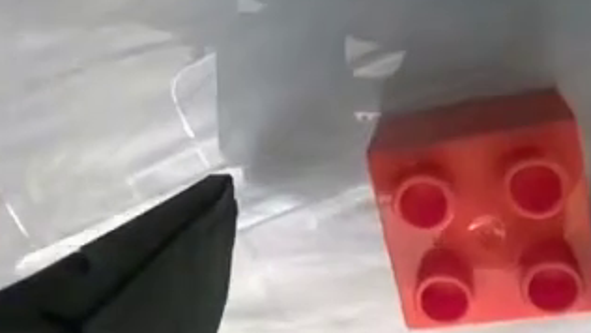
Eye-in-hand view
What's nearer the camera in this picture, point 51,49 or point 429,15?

point 429,15

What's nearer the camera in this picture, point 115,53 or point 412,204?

point 412,204

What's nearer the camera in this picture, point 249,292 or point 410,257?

point 410,257

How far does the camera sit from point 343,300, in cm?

roughly 13.3 centimeters

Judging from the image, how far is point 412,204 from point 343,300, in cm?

roughly 4.3 centimeters

